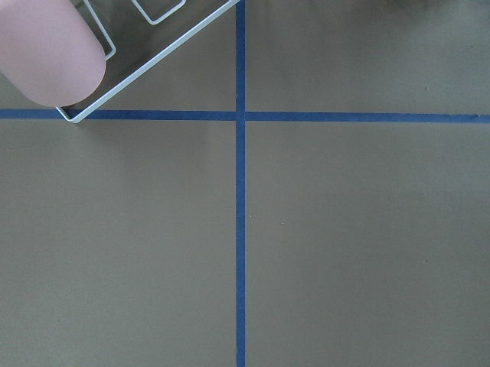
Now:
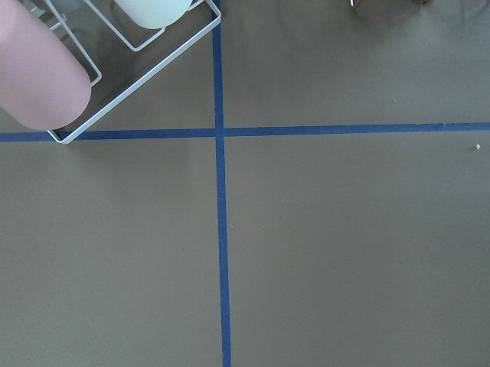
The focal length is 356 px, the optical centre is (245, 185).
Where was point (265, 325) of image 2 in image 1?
[281, 321]
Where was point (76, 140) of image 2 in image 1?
[87, 119]
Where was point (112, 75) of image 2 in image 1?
[127, 51]
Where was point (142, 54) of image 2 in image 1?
[160, 29]
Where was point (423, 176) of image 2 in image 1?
[453, 170]
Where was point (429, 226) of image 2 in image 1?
[458, 223]
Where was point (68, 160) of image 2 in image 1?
[78, 141]
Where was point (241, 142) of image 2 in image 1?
[263, 127]
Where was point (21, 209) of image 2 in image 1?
[26, 191]
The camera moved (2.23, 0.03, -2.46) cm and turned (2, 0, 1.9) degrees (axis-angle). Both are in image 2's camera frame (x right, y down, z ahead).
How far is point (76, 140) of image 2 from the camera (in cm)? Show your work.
In image 1: (87, 119)
Lens distortion: small
With the camera's turn undone = (87, 119) rotated by (-2, 0, -1.9) degrees = (86, 137)
Disparity in x = 86 - 76 = 10 px
Pixels from centre = 86 - 245 = -159 px
Depth = (focal length × move right - pixels from centre × move ahead) / disparity = (356 × 2.23 - (-159) × (-2.46)) / 10 = (793.88 - 391.14) / 10 = 402.74 / 10 = 40.3 cm
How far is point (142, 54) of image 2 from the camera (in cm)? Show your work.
In image 1: (160, 29)
Lens distortion: small
With the camera's turn undone = (160, 29) rotated by (-2, 0, -1.9) degrees = (156, 46)
Disparity in x = 156 - 142 = 14 px
Pixels from centre = 156 - 245 = -89 px
Depth = (focal length × move right - pixels from centre × move ahead) / disparity = (356 × 2.23 - (-89) × (-2.46)) / 14 = (793.88 - 218.94) / 14 = 574.94 / 14 = 41.1 cm
